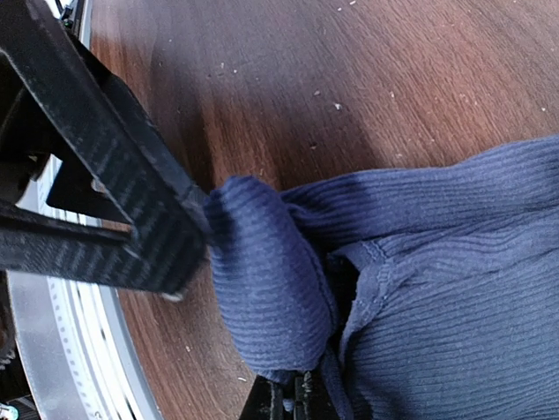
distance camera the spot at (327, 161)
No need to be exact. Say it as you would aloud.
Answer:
One hundred millimetres
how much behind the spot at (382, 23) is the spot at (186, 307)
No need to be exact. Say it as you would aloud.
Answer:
Forty-three millimetres
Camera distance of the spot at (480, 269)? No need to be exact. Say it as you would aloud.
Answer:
Sixty-nine millimetres
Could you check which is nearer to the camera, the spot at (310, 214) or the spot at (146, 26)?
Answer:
The spot at (310, 214)
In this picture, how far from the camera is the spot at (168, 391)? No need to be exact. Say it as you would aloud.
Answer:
One hundred forty-two millimetres
